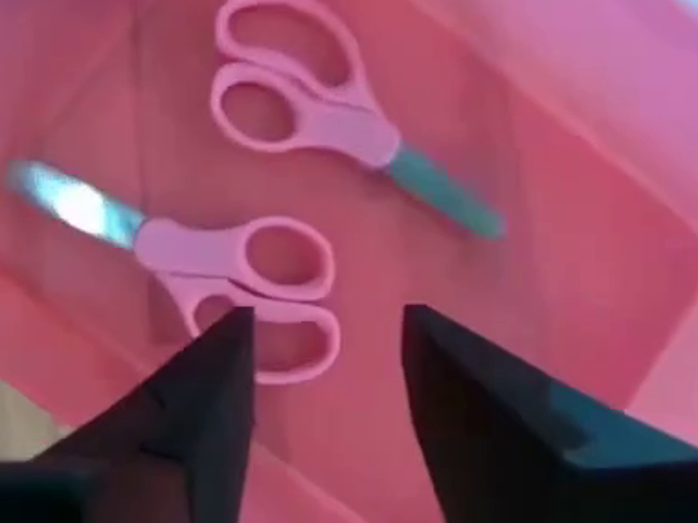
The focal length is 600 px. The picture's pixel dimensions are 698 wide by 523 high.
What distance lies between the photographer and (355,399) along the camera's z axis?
0.216 m

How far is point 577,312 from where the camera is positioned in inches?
9.41

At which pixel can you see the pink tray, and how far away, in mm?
(562, 151), 240 mm

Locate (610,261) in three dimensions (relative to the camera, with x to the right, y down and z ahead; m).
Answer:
(0.100, 0.000, 0.244)

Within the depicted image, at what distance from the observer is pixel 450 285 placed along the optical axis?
224 millimetres

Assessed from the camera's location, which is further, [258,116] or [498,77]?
[498,77]

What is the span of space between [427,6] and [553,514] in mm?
200

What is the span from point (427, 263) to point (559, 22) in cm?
9.1

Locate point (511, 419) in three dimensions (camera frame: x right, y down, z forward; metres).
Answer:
(0.018, 0.018, 0.071)

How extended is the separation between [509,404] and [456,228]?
15.8 cm

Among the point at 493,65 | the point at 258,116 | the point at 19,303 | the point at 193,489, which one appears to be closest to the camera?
the point at 193,489

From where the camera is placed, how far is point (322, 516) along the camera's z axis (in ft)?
0.678

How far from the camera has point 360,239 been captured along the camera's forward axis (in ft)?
0.713

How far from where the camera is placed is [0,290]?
18.4 cm

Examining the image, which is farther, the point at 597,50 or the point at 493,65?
the point at 493,65

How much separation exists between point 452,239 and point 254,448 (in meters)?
0.102

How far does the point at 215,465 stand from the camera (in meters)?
0.070

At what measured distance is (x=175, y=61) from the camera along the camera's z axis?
0.202 m
